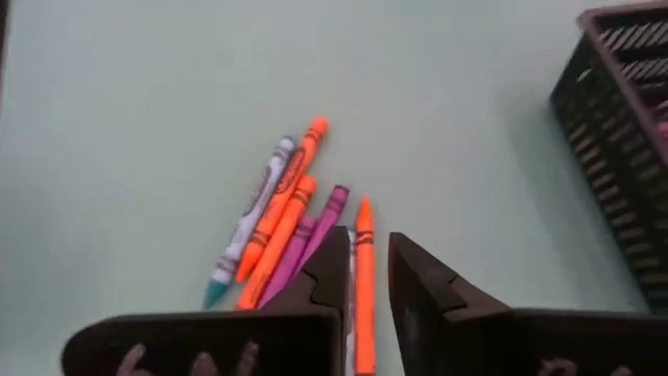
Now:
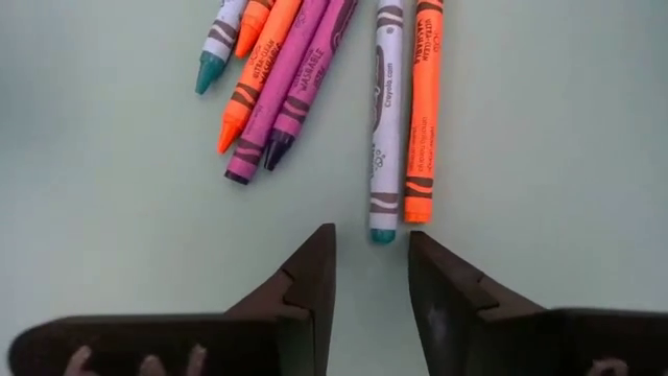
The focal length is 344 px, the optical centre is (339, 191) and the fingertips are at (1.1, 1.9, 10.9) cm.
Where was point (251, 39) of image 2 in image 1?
[249, 268]
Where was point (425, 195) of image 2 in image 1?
out of view
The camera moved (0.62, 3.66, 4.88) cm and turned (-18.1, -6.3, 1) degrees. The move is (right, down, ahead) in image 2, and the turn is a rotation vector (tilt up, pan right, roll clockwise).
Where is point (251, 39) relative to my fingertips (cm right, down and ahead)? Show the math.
In image 1: (249, 268)
Lens distortion: small
Corrected for the turn = (249, 268) rotated by (18.1, 6.3, -1) degrees = (290, 159)
Disparity in y = 159 - 39 = 120 px
Pixels from centre = 159 - 191 = -32 px
Depth = (focal length · move down - pixels from centre · move ahead) / disparity = (344 · 3.66 - (-32) · 4.88) / 120 = (1259.04 - (-156.16)) / 120 = 1415.2 / 120 = 11.8 cm
Right of the camera = (x - centre x) · depth / focal length = (251 - 339) · 11.8 / 344 = -3.0 cm
Down from the camera = (y - centre y) · depth / focal length = (39 - 191) · 11.8 / 344 = -5.2 cm
Offset = (right, down, depth) - fingertips = (-3.0, -5.2, 11.8) - (1.1, 1.9, 10.9) = (-4.1, -7.1, 0.9) cm
Between the fingers? no
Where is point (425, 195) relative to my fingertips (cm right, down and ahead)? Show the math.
In image 1: out of view, so can't triangulate
Estimated depth ≈ 10.6 cm
Right of the camera = (x - centre x) · depth / focal length = (425 - 339) · 10.6 / 344 = 2.6 cm
Down from the camera = (y - centre y) · depth / focal length = (195 - 191) · 10.6 / 344 = 0.1 cm
Offset = (right, down, depth) - fingertips = (2.6, 0.1, 10.6) - (1.1, 1.9, 10.9) = (1.5, -1.8, -0.3) cm
Between the fingers? maybe
